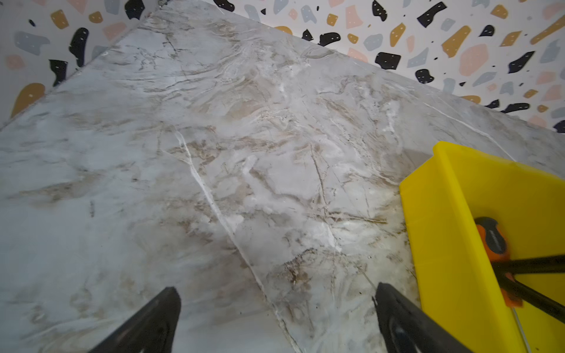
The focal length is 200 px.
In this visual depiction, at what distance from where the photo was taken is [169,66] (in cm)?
30.3

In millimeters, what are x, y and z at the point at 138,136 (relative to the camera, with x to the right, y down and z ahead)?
(-166, -53, 233)

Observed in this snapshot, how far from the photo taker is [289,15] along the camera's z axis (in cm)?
43.9

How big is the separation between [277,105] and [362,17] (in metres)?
0.301

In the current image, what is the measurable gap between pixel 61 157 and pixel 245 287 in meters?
0.225

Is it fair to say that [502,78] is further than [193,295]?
Yes

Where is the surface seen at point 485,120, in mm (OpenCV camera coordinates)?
(451, -133, 433)

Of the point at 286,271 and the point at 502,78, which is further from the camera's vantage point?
the point at 502,78

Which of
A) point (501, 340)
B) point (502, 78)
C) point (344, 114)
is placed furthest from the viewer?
point (502, 78)

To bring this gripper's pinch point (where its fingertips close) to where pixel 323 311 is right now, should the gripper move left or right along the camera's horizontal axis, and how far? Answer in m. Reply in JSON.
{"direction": "right", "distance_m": 0.042}

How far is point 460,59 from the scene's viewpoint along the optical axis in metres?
0.443

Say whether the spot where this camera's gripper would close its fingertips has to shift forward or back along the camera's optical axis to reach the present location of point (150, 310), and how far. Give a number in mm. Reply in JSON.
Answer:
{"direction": "back", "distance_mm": 19}

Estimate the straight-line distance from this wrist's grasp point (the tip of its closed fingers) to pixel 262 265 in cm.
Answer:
10.3

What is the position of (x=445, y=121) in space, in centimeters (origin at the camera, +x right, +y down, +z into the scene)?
(33.6, -12.0, 39.8)

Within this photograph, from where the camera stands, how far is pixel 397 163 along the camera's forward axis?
305mm

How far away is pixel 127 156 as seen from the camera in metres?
0.218

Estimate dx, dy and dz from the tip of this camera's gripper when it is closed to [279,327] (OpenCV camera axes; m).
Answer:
(0.002, 0.065, 0.078)

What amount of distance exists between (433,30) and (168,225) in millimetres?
592

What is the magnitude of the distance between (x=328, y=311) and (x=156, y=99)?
1.034 feet

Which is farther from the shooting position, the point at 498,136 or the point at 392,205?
the point at 498,136

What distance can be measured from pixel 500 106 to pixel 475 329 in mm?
608

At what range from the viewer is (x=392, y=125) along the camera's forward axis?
1.150ft

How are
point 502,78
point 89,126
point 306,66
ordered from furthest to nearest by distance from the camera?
1. point 502,78
2. point 306,66
3. point 89,126

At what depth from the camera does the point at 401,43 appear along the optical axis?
441 mm

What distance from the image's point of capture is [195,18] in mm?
386

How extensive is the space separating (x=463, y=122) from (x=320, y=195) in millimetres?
389

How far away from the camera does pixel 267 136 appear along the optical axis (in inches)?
10.90
